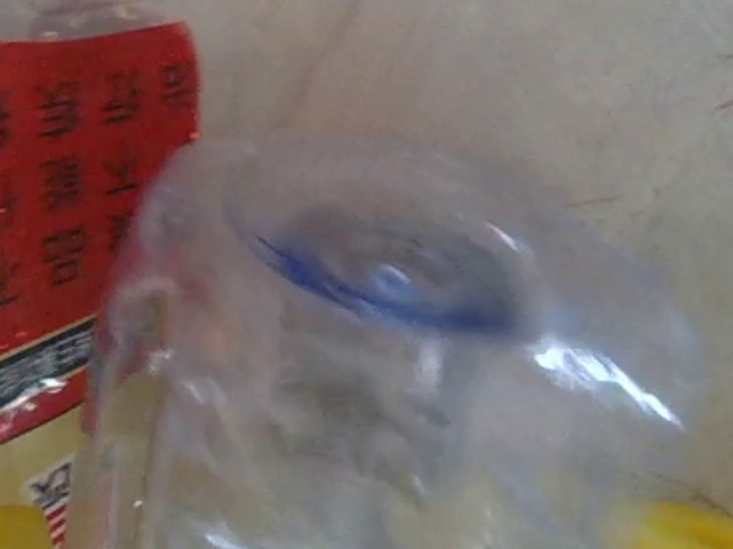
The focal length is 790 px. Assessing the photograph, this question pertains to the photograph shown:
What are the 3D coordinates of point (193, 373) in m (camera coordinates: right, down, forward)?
(-0.022, 0.012, 0.098)

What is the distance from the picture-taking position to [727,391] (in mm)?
90

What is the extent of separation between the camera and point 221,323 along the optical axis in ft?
0.322

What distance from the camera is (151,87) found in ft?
0.305

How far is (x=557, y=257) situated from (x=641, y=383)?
0.018m

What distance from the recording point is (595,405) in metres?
0.097

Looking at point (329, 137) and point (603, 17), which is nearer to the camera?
point (603, 17)

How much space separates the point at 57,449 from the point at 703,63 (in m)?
0.087

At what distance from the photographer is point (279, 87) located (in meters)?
0.108

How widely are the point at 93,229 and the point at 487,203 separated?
0.156ft

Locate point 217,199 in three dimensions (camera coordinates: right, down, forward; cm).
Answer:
(-1.9, -1.0, 10.0)

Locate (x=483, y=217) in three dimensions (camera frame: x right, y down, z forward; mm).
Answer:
(14, -7, 97)

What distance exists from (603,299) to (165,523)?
2.47 inches

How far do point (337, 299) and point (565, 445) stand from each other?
0.034 m

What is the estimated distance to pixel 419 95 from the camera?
9.8 centimetres

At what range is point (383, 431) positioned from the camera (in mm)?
104

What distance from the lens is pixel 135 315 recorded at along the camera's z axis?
0.094m

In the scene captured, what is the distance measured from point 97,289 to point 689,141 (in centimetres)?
7.0

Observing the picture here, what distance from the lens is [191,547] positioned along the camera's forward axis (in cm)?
10.4
